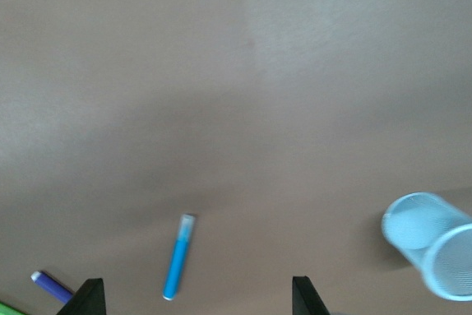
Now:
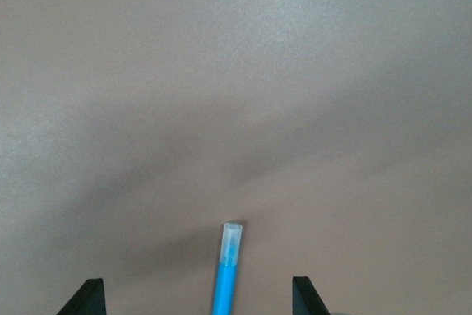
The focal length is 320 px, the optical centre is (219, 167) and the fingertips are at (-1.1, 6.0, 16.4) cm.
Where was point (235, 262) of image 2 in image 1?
[187, 239]
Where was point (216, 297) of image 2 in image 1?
[172, 260]
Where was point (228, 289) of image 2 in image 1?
[180, 255]
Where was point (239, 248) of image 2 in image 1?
[192, 230]
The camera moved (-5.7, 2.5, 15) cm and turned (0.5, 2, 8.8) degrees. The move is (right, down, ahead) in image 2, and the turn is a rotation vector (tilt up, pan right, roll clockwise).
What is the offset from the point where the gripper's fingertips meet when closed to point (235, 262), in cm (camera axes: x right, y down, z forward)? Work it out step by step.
Match in image 1: (187, 239)
Lens distortion: small
Corrected for the turn = (187, 239) rotated by (-0.5, -2, -8.8) degrees = (187, 247)
Parallax in x = 187 - 235 = -48 px
Pixels from centre = 187 - 219 = -32 px
Depth = (focal length · move right - pixels from centre · move ahead) / parallax = (320 · (-5.7) - (-32) · 15) / (-48) = (-1824 - (-480)) / (-48) = -1344 / (-48) = 28.0 cm
Right of the camera = (x - centre x) · depth / focal length = (235 - 219) · 28.0 / 320 = 1.4 cm
Down from the camera = (y - centre y) · depth / focal length = (262 - 167) · 28.0 / 320 = 8.3 cm
Offset = (right, down, depth) - fingertips = (1.4, 8.3, 28.0) - (-1.1, 6.0, 16.4) = (2.5, 2.3, 11.6) cm
Between the fingers? no
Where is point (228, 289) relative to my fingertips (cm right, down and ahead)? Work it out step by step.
Match in image 1: (180, 255)
Lens distortion: small
Corrected for the turn = (180, 255) rotated by (-0.5, -2, -8.8) degrees = (183, 264)
Parallax in x = 183 - 228 = -45 px
Pixels from centre = 183 - 219 = -36 px
Depth = (focal length · move right - pixels from centre · move ahead) / parallax = (320 · (-5.7) - (-36) · 15) / (-45) = (-1824 - (-540)) / (-45) = -1284 / (-45) = 28.5 cm
Right of the camera = (x - centre x) · depth / focal length = (228 - 219) · 28.5 / 320 = 0.8 cm
Down from the camera = (y - centre y) · depth / focal length = (289 - 167) · 28.5 / 320 = 10.9 cm
Offset = (right, down, depth) - fingertips = (0.8, 10.9, 28.5) - (-1.1, 6.0, 16.4) = (1.9, 4.9, 12.1) cm
Between the fingers? no
